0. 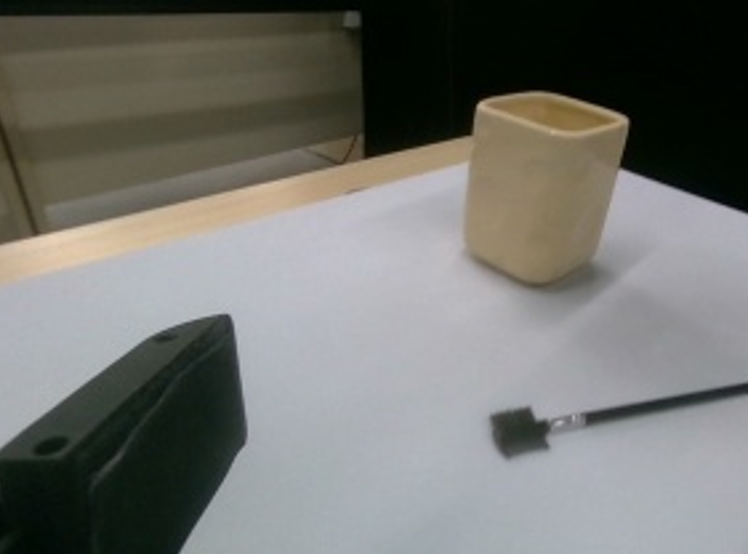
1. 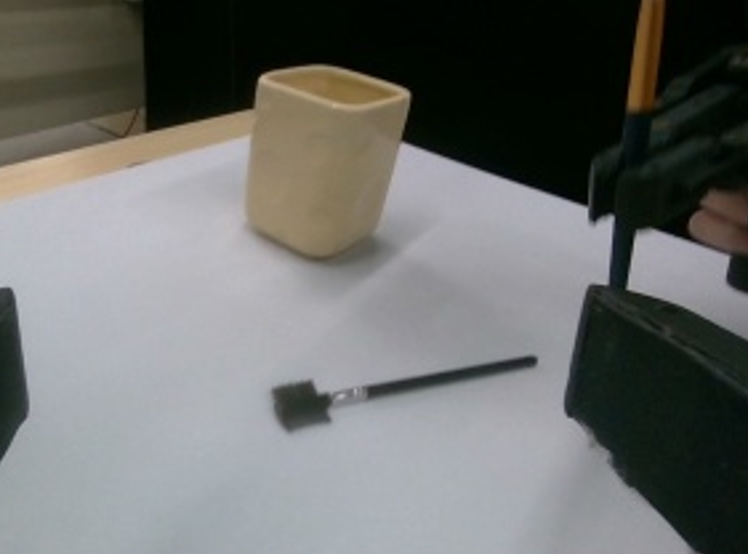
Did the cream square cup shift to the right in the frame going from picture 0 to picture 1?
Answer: No.
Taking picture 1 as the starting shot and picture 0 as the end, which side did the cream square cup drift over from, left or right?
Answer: Left.
